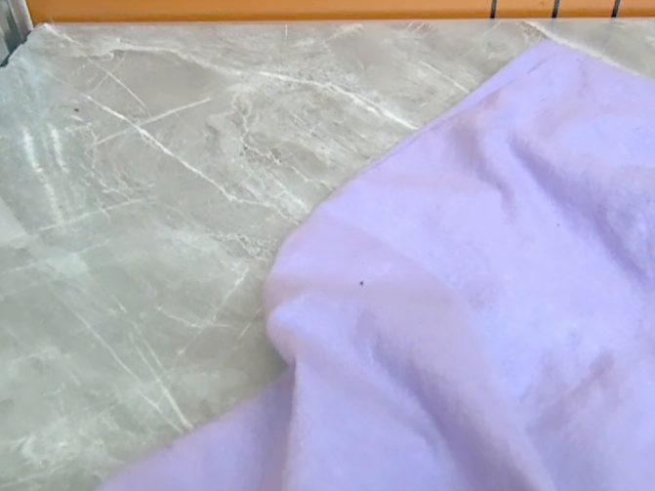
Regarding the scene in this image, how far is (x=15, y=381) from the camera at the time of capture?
221 mm

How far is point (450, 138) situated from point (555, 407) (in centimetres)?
13.9

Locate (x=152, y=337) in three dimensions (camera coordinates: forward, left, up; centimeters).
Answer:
(23.2, 6.4, -3.2)

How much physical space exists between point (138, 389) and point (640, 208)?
0.584 feet

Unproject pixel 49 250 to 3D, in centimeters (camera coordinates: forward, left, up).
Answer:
(26.8, 11.7, -0.3)

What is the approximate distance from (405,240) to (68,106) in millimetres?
212

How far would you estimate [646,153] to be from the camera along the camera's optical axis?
261 mm

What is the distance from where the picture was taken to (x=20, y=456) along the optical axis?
20.0 cm

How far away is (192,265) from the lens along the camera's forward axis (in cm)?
25.8

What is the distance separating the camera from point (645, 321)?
0.680ft

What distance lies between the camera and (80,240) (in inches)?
10.74

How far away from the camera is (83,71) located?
0.38m

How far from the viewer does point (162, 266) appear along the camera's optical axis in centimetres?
25.9

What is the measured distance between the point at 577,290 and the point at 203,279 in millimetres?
135

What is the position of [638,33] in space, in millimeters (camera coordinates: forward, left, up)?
(373, -166, 104)

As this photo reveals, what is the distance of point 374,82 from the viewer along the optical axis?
1.155ft
